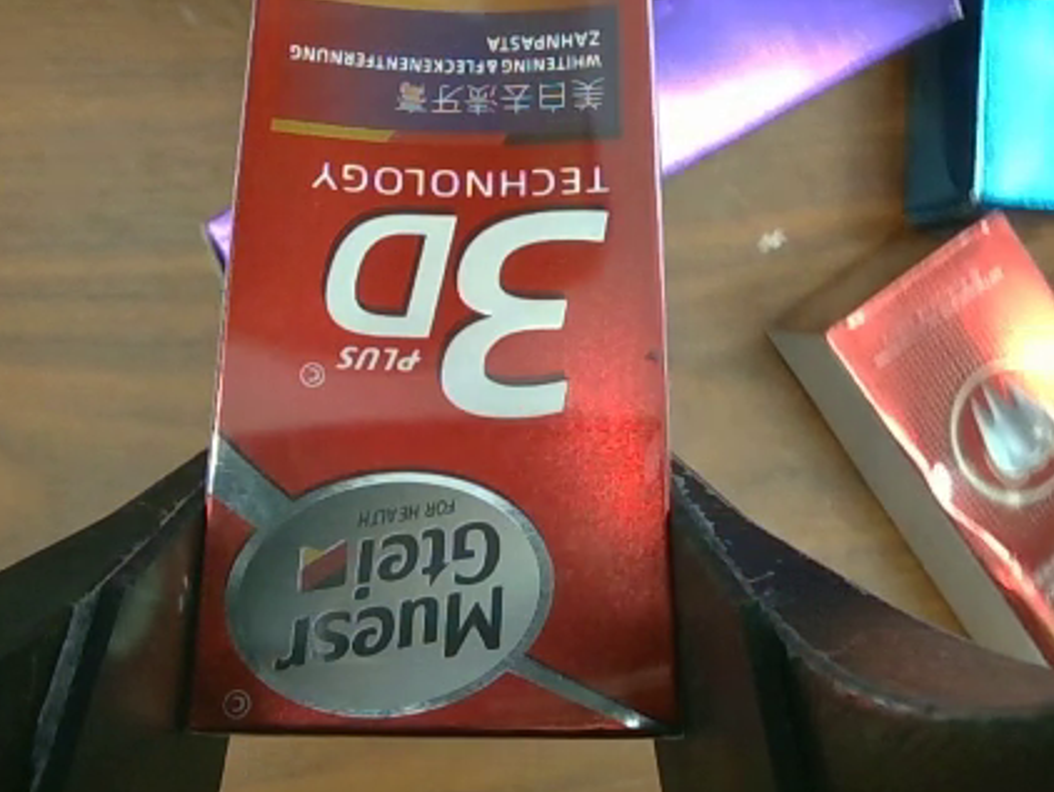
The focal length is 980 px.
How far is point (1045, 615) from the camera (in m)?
0.242
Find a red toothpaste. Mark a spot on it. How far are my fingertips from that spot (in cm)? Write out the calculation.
Where the fingertips would meet: pixel (446, 459), depth ≈ 14.8 cm
Red toothpaste: pixel (438, 520), depth ≈ 11.5 cm
Ahead = object depth - fingertip depth = 11.5 - 14.8 = -3.3 cm
Right of the fingertips ≈ 0.1 cm
Down from the fingertips ≈ 0.2 cm
Straight-line distance = sqrt(ahead^2 + right^2 + down^2) = sqrt((-3.3)^2 + 0.1^2 + 0.2^2) = 3.3 cm
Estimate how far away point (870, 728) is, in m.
0.052
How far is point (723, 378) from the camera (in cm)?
27.7
